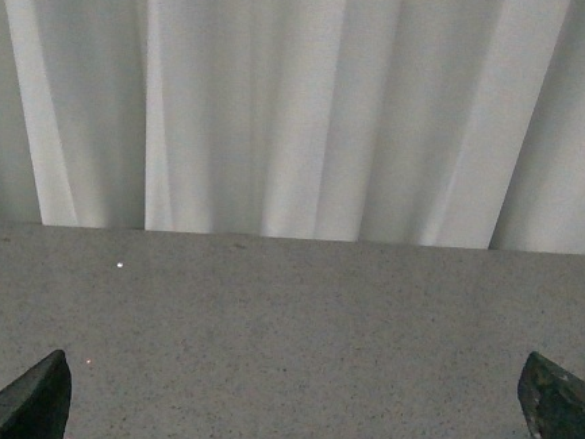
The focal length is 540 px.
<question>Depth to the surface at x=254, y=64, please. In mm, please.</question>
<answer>588 mm</answer>
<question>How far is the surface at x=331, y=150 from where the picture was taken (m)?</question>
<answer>0.615 m</answer>
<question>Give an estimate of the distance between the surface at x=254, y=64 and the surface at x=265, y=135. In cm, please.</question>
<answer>7.9 cm</answer>
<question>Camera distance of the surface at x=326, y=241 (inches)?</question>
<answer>26.6 in</answer>
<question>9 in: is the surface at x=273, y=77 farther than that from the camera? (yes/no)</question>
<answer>Yes</answer>
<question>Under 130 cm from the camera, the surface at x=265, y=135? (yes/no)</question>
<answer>Yes</answer>
